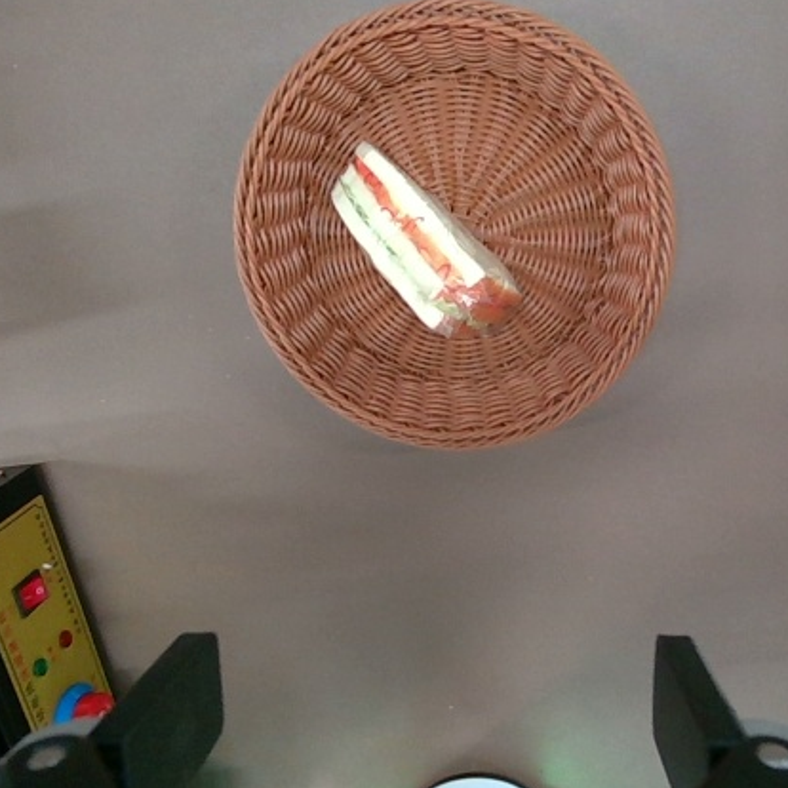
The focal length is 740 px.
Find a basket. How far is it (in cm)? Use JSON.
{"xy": [295, 307], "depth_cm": 52.8}
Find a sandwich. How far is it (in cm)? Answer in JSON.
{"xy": [425, 244], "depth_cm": 44.5}
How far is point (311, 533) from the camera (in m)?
0.62
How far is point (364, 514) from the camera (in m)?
0.61
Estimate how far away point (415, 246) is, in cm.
44.9
